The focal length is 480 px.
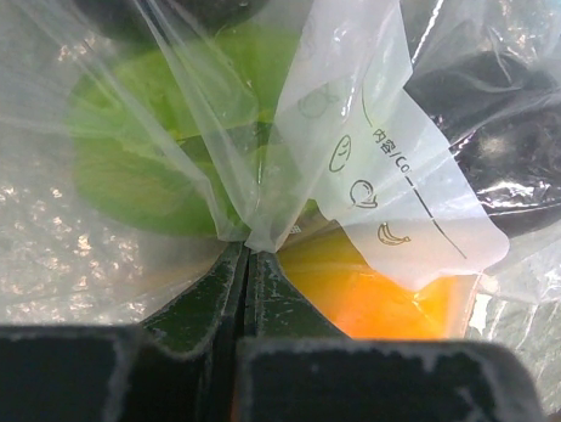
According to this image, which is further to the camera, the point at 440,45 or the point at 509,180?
the point at 440,45

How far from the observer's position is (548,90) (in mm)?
186

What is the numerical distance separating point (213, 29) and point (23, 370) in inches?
5.16

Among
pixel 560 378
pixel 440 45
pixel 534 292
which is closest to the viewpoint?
pixel 440 45

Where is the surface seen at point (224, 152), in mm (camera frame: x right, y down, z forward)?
(-17, -18, 146)

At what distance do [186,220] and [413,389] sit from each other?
0.140 m

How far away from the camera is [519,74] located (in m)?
0.186

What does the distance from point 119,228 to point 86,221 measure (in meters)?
0.011

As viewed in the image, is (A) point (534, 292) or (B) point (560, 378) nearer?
(A) point (534, 292)

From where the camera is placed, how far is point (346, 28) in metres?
0.121

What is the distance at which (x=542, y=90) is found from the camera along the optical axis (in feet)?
0.604

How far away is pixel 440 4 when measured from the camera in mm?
175

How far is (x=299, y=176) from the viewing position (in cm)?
13.1

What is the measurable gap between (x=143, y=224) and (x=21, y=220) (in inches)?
1.50

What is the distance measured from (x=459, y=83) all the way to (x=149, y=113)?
11.3cm

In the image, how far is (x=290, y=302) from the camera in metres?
0.093

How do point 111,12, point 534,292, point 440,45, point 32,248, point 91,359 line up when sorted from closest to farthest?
point 91,359, point 111,12, point 32,248, point 440,45, point 534,292

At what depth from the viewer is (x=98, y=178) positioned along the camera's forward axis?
151 millimetres

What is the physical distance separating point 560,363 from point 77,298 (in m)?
0.291

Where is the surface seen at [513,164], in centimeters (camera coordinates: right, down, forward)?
(7.8, -1.6, 16.0)

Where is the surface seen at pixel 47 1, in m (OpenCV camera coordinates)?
(-0.066, -0.059, 0.129)

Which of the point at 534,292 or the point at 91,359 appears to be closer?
the point at 91,359

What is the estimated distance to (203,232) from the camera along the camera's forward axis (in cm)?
17.0
